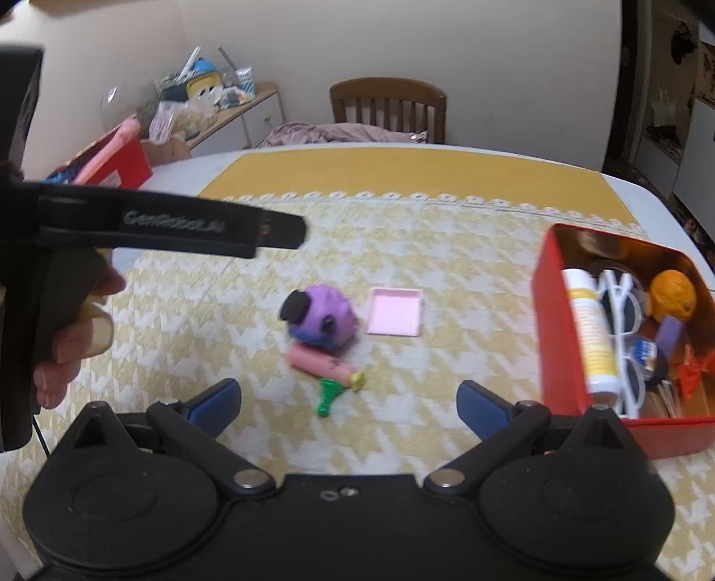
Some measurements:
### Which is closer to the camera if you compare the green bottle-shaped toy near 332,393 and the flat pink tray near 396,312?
green bottle-shaped toy

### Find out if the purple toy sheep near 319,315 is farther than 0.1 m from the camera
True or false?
True

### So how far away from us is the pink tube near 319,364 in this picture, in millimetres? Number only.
235

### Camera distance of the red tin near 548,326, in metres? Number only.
0.219

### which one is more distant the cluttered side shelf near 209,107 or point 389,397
cluttered side shelf near 209,107

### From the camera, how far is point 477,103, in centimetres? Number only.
95.7

